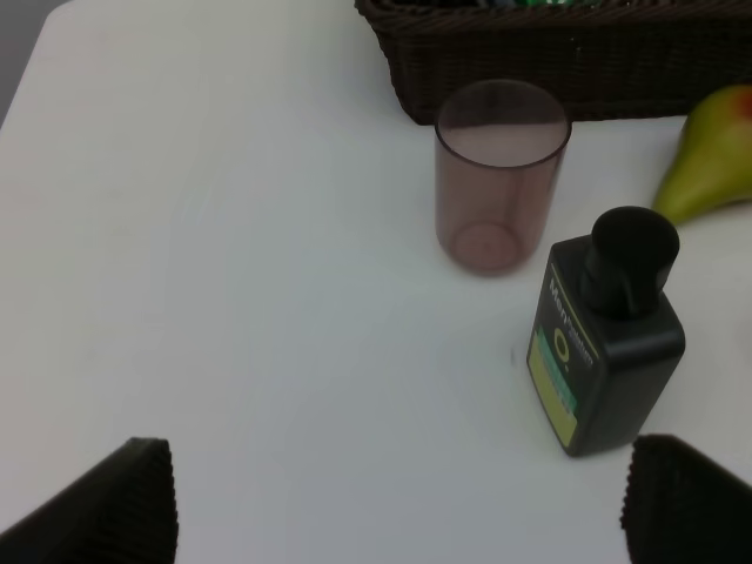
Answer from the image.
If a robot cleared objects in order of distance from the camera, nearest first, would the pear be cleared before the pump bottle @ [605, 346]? no
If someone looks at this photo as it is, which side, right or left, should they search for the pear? right
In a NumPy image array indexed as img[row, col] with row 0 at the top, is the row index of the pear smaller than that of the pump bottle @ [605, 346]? yes
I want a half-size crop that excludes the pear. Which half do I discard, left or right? right
